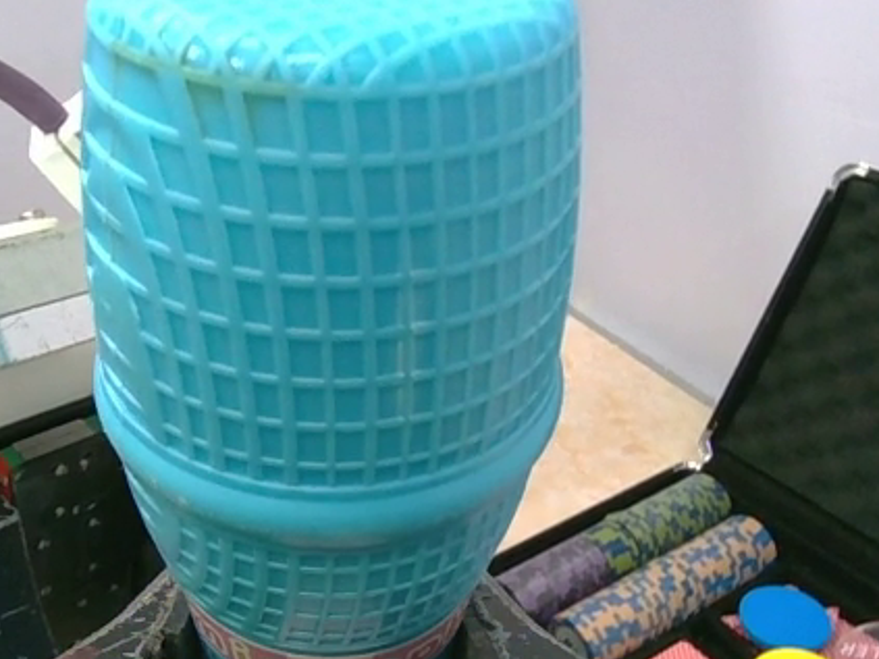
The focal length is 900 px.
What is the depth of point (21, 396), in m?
0.202
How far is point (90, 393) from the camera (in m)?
0.218
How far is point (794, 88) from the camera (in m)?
0.622
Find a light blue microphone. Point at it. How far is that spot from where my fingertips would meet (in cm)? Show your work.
Where the fingertips would meet: pixel (333, 571), depth: about 14.9 cm
Light blue microphone: pixel (329, 82), depth: about 5.8 cm
Ahead = object depth - fingertip depth = 5.8 - 14.9 = -9.1 cm
Right of the fingertips: about 0.2 cm
Down from the fingertips: about -4.4 cm
Distance = sqrt(ahead^2 + right^2 + down^2) = sqrt((-9.1)^2 + 0.2^2 + (-4.4)^2) = 10.1 cm
